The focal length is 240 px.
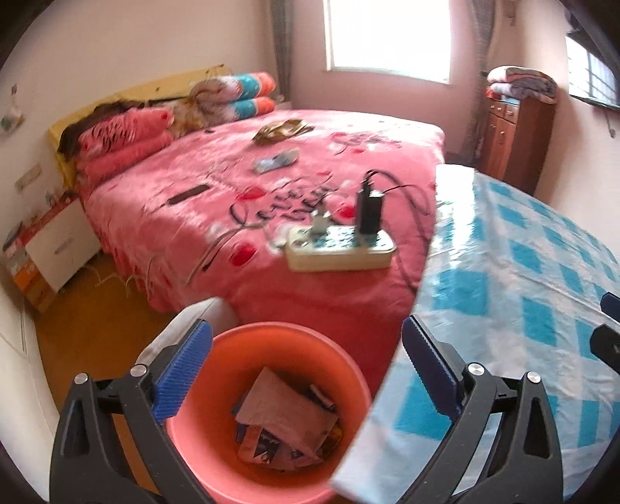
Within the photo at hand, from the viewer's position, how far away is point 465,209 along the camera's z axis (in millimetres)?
286

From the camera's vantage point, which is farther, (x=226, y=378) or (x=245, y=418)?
(x=226, y=378)

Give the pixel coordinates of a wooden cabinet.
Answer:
[515, 144]

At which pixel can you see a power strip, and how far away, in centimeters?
[341, 248], 34.5 centimeters

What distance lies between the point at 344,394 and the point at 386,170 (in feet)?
1.95

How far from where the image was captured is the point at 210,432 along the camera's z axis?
0.23 m

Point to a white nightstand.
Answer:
[58,244]

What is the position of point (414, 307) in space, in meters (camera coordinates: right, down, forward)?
(0.103, 0.051, 0.205)

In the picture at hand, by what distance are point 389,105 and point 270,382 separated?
279.7 cm

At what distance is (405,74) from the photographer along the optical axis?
186.5 centimetres

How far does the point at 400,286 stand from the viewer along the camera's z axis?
325mm

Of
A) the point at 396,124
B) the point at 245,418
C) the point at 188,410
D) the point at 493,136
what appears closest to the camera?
the point at 188,410

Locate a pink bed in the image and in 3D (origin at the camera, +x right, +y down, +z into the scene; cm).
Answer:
(271, 186), at (-9.2, -17.9, 61.8)

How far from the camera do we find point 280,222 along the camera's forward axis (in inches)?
18.44

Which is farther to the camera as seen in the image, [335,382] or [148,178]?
[148,178]

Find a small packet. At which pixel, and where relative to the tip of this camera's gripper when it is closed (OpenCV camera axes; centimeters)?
(277, 161), offset (-9.4, -33.6, 60.8)

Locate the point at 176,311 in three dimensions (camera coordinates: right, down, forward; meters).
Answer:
(-0.399, 0.179, 0.639)

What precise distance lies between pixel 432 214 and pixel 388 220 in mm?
112

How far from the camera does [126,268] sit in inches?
28.58

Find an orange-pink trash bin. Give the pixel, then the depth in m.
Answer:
[271, 349], 0.281 m

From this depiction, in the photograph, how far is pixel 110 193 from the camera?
2.586 feet

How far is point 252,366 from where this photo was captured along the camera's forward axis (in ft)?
0.97

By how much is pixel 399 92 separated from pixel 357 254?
2.62m
